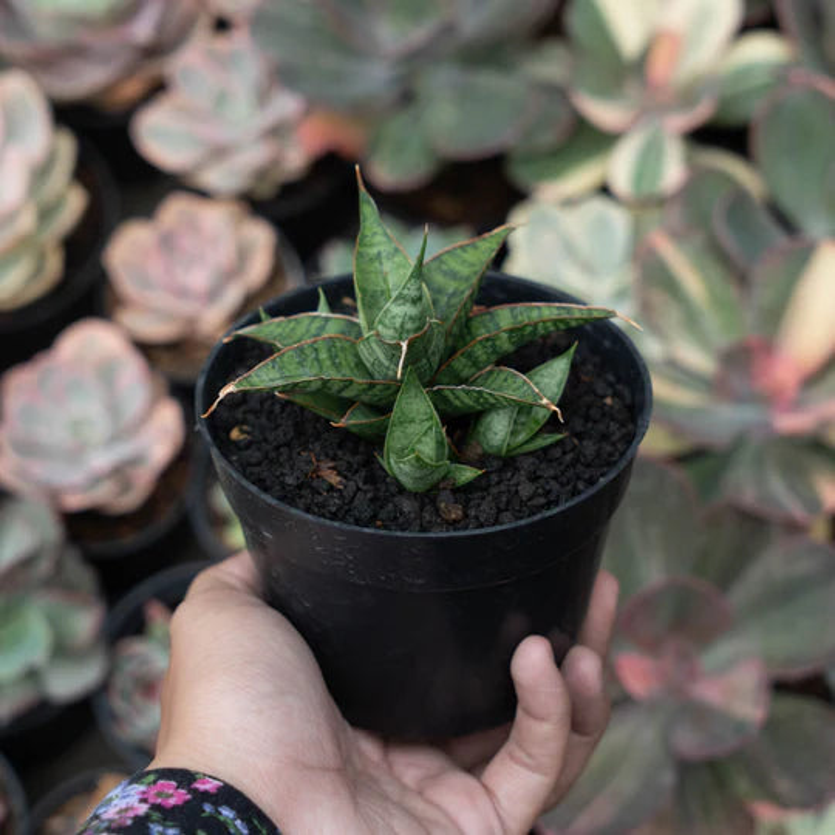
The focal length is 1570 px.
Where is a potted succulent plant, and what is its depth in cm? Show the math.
Pixel: (405, 514)
Endpoints: (364, 194), (433, 732)
Size in the image = √((433 − 364)² + (732 − 194)²) = 542 px
Real size ≈ 13.2 cm
Distance = focal length × real size ÷ size in the image = 1570 × 13.2 ÷ 542 = 38.2 cm
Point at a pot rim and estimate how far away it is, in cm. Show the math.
Pixel: (436, 535)
Endpoints: (201, 436), (650, 415)
Size in the image = √((650 − 201)² + (436 − 415)²) = 449 px
Real size ≈ 10.9 cm
Distance = focal length × real size ÷ size in the image = 1570 × 10.9 ÷ 449 = 38.1 cm
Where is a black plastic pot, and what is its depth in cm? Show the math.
Pixel: (432, 588)
Endpoints: (311, 644), (645, 430)
Size in the image = √((645 − 311)² + (644 − 430)²) = 397 px
Real size ≈ 9.8 cm
Distance = focal length × real size ÷ size in the image = 1570 × 9.8 ÷ 397 = 38.8 cm
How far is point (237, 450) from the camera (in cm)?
39.3
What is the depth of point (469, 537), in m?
0.360
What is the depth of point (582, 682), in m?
0.428
